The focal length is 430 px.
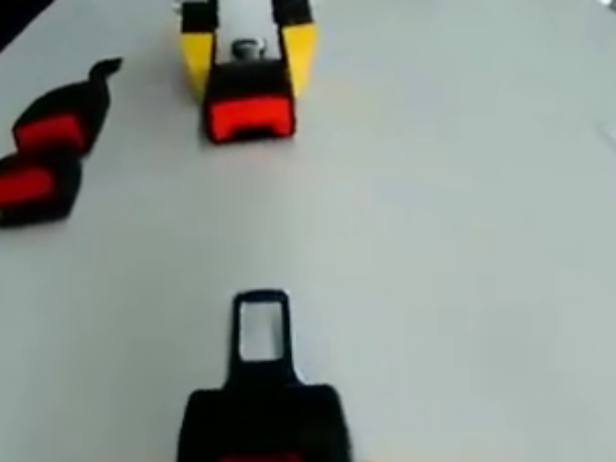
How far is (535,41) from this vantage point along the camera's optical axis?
41.6cm

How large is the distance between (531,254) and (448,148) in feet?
0.27

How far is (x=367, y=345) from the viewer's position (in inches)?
5.99

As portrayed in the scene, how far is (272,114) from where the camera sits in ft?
0.73

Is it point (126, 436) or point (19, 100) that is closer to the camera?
point (126, 436)

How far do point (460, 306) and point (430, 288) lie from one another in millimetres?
15

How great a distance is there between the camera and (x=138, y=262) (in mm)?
176

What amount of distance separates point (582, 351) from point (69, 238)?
0.24 meters

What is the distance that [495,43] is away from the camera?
0.39 m

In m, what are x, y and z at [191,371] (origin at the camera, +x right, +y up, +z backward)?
(-0.041, -0.050, -0.142)

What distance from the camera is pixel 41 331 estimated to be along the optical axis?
0.491ft

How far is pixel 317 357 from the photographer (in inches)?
5.84

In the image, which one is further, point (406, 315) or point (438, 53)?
point (438, 53)

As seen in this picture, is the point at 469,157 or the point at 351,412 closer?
the point at 351,412

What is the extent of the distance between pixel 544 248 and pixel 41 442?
0.23m

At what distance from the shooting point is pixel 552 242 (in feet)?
0.63

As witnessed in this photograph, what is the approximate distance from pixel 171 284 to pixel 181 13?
175 millimetres

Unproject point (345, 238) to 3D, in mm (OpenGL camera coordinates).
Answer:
(17, -3, -189)

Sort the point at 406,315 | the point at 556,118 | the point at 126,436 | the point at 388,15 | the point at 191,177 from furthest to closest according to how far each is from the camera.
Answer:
the point at 388,15 → the point at 556,118 → the point at 191,177 → the point at 406,315 → the point at 126,436

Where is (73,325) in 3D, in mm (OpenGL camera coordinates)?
(-95, -37, -153)

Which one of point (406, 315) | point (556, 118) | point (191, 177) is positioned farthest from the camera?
point (556, 118)

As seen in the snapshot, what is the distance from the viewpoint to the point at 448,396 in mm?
139

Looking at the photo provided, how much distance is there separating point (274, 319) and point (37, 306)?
0.344 ft
